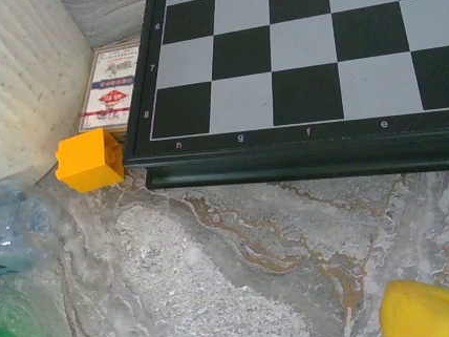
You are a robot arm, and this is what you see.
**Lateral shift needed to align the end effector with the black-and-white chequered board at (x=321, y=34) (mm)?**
Right by 93 millimeters

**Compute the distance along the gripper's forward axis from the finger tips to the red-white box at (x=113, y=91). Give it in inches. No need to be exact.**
10 inches

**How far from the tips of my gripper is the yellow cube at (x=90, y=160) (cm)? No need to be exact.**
21 centimeters

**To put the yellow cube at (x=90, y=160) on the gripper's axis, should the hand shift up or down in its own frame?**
Down

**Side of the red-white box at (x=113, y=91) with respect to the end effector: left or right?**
Left

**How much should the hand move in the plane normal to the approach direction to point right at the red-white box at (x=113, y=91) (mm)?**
Left by 50 millimeters; down by 27 millimeters

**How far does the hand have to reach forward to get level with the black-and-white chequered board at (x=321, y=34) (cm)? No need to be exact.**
20 centimeters

